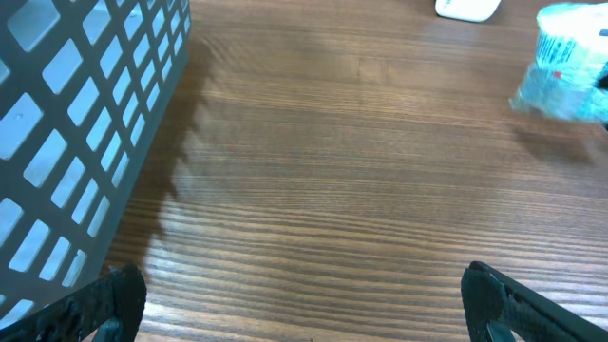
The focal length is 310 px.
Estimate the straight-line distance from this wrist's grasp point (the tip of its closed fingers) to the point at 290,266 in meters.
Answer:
0.15

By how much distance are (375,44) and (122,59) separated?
1.045 feet

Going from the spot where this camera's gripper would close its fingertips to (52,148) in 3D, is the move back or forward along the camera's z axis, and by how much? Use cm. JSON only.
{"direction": "forward", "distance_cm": 4.5}

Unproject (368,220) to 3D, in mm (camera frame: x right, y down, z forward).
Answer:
(55, 44, 272)

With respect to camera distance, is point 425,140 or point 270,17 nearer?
point 425,140

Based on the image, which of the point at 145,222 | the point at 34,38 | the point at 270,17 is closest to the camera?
the point at 34,38

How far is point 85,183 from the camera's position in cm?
17.3

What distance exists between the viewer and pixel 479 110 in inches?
14.21

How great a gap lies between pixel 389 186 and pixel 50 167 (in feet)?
0.82

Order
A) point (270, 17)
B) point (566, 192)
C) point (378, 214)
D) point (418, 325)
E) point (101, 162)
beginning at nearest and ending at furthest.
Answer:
point (101, 162) < point (418, 325) < point (378, 214) < point (566, 192) < point (270, 17)

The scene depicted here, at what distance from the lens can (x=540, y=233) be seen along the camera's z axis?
0.926 feet

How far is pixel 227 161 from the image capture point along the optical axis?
0.951 ft

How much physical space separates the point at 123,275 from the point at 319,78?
319 mm

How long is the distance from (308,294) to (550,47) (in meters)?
0.28

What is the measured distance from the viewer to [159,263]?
235 millimetres

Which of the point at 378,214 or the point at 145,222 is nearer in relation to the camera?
the point at 145,222

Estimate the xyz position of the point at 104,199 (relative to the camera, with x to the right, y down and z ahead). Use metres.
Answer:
(-0.130, 0.019, 0.198)

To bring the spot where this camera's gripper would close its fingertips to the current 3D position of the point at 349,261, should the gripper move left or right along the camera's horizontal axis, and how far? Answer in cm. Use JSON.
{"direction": "right", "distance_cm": 3.6}

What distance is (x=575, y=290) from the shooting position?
10.09 inches

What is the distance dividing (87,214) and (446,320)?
10.19 inches

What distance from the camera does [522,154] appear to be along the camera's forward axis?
331 millimetres

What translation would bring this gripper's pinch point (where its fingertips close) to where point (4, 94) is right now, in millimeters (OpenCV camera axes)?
(-110, -62, 17)

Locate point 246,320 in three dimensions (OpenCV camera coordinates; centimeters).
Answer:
(-4.3, 10.7, 22.0)

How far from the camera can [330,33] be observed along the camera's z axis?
0.41 metres

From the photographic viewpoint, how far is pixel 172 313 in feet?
0.71

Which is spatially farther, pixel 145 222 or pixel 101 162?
pixel 145 222

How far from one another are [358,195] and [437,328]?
0.12 meters
